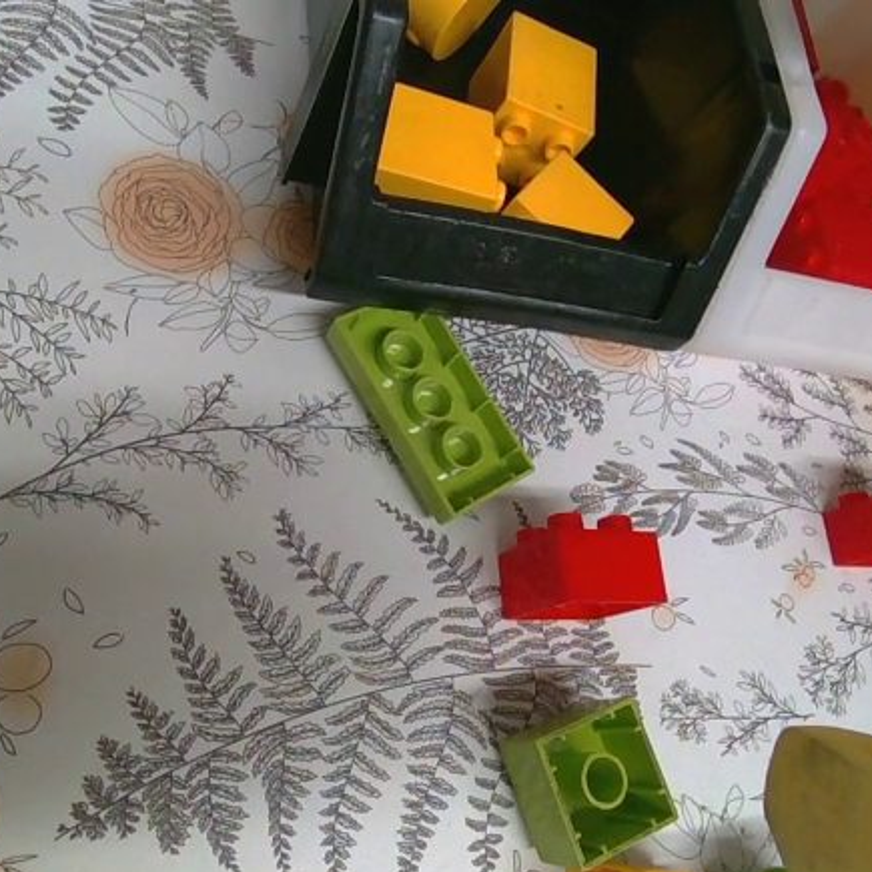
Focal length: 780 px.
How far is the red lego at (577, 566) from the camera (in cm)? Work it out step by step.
Physical span: about 4.3 cm
Opposite edges: (500, 566), (660, 566)
Apparent span = 660 - 500 = 160 px
Depth = focal length * physical span / apparent span = 780 * 4.3 / 160 = 21.0 cm
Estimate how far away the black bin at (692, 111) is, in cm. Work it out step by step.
Physical span: about 13.4 cm
Opposite edges: (287, 174), (770, 174)
Apparent span = 770 - 287 = 483 px
Depth = focal length * physical span / apparent span = 780 * 13.4 / 483 = 21.6 cm
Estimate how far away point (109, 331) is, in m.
0.206
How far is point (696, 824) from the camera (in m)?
0.221
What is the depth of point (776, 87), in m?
0.207
